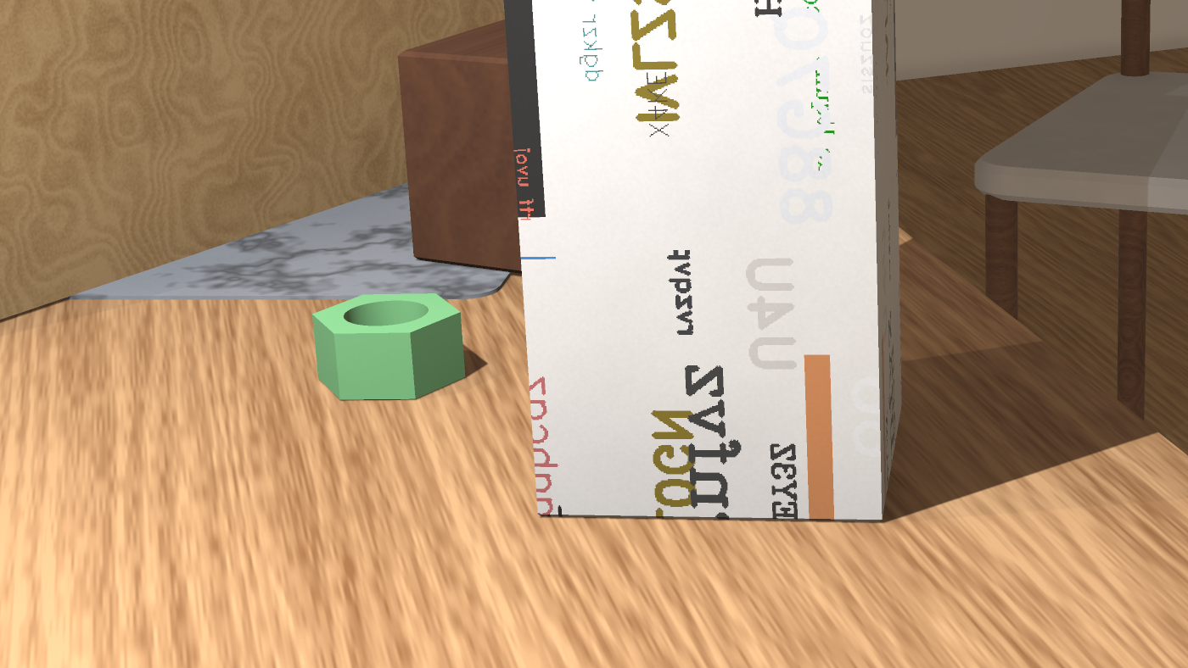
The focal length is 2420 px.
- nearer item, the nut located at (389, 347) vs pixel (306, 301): nut located at (389, 347)
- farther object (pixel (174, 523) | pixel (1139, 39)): pixel (1139, 39)
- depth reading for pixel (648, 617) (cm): 45.3
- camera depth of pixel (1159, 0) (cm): 473.6
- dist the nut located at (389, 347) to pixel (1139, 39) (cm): 191.8
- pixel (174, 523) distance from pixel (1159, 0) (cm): 444.3
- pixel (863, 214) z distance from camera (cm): 47.2
